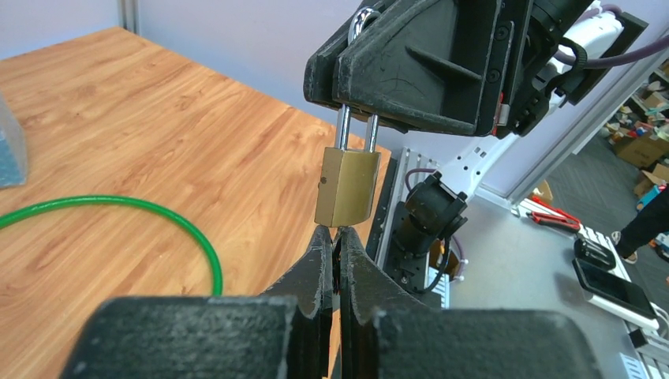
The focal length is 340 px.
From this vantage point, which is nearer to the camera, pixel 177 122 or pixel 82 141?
pixel 82 141

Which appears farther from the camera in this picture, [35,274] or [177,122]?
[177,122]

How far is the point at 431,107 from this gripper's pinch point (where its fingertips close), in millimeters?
66

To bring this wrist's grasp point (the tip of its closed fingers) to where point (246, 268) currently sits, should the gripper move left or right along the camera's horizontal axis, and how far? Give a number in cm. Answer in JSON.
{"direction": "left", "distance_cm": 12.8}

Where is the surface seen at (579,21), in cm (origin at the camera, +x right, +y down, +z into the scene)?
(25.7, -18.4, 36.3)

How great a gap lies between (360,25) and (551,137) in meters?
0.757

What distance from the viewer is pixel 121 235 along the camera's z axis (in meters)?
0.438

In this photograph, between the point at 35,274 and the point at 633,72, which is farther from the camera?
the point at 633,72

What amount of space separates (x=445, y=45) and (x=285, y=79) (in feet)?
2.325

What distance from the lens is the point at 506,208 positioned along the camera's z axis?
80.5cm

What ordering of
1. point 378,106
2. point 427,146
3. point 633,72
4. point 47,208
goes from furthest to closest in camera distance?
point 427,146 → point 633,72 → point 47,208 → point 378,106

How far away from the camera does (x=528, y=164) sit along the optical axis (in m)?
0.770

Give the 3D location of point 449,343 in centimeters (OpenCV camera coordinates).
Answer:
(1.0, 1.4, 3.1)

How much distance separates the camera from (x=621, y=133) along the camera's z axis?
158.43 inches

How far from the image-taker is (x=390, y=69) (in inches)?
4.37

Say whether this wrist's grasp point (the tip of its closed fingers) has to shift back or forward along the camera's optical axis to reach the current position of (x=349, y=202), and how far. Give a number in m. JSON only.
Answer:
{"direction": "back", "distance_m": 0.033}

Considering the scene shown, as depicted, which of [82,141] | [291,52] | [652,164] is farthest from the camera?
[652,164]

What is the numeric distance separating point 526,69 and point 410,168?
0.537m

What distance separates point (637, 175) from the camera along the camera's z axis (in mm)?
3858

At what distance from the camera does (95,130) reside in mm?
545

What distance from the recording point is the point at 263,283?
1.511 ft

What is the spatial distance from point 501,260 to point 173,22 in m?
0.892

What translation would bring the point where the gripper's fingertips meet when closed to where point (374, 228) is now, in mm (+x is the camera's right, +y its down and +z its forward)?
(62, 47, 463)

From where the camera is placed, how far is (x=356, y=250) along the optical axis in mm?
111

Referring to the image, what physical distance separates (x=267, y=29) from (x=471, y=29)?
0.698m

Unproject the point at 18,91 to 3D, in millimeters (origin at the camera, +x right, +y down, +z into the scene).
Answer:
(-523, -165, 549)

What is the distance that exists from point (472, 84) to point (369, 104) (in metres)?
0.064
